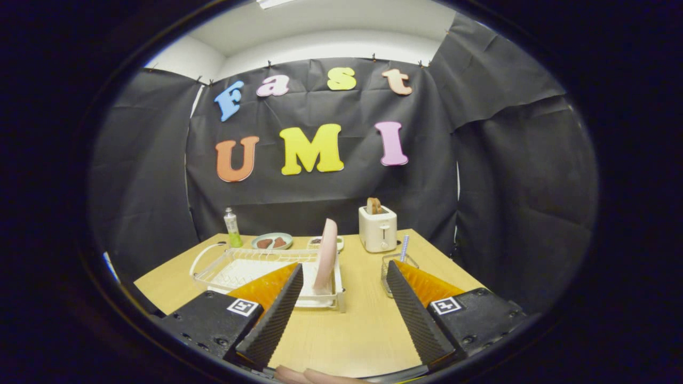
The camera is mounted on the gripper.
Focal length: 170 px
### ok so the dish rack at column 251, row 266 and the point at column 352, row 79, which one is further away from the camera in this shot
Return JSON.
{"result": "point at column 352, row 79"}

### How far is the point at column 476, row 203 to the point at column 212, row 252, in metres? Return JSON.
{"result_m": 1.396}

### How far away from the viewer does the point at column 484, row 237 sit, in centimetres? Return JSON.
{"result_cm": 68.2}

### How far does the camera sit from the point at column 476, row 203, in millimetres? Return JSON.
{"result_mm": 767}

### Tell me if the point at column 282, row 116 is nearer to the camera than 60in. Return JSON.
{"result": true}

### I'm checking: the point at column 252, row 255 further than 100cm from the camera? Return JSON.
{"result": false}

